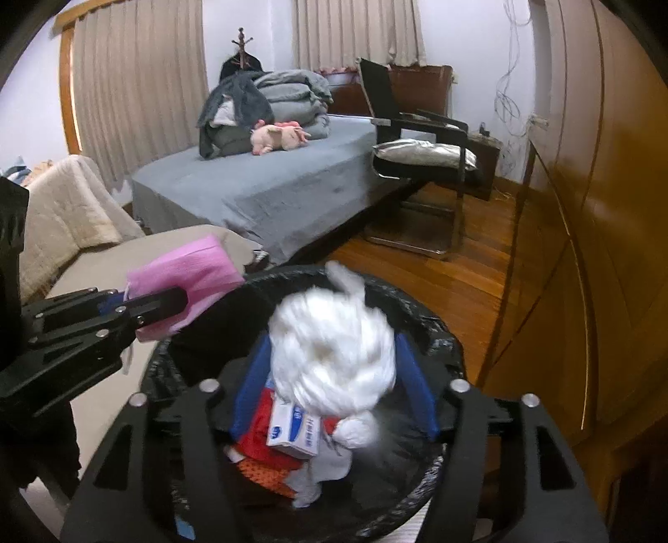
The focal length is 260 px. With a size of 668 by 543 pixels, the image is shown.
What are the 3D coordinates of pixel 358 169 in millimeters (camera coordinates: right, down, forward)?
(108, -500, 1150)

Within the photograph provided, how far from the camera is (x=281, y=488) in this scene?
0.777ft

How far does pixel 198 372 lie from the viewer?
0.280 metres

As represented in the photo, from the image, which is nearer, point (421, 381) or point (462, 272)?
point (421, 381)

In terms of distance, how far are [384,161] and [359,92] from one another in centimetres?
167.2

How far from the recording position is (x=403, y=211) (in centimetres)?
153.7

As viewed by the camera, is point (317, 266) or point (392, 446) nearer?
point (392, 446)

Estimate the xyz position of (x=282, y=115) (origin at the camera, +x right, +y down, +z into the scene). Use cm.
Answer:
(-29.9, -90.3, 123.7)

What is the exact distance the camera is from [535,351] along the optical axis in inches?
12.63

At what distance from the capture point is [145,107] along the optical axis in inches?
61.13

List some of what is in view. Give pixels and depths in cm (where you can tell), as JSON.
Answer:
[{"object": "black chair", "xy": [379, 90], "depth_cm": 97.3}, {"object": "bin", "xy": [442, 334], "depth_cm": 24.1}, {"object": "grey bed", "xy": [272, 188], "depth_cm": 83.4}, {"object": "white crumpled tissue wad", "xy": [334, 355]}, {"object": "small blue-and-white box", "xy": [294, 430], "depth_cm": 25.0}, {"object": "mask", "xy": [188, 280], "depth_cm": 14.2}]

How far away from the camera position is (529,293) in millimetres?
507

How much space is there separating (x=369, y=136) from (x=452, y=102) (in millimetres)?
1098

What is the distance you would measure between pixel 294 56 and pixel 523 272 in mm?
3077

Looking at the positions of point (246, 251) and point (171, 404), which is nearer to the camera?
point (171, 404)

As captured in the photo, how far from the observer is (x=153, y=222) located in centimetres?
127.9

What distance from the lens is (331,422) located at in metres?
0.296

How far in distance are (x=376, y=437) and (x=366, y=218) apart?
1280mm
